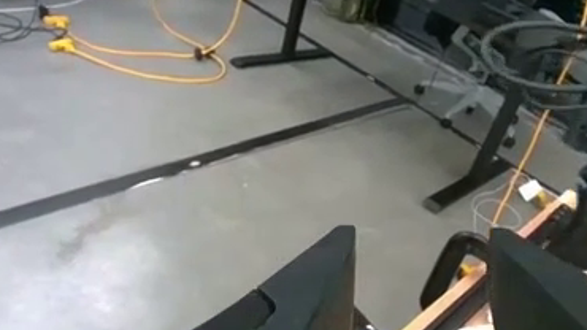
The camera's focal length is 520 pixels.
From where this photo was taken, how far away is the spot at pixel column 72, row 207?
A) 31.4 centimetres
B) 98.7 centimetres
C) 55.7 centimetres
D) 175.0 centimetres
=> D)
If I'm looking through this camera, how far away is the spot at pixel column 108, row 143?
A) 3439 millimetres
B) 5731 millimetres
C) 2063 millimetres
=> C)
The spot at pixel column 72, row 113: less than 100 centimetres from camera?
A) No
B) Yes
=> A)
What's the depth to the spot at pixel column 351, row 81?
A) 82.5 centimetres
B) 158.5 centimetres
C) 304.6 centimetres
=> C)
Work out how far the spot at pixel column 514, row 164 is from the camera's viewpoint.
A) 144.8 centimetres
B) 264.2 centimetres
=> B)
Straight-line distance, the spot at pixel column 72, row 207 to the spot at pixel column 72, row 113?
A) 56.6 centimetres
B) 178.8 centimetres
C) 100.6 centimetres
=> A)
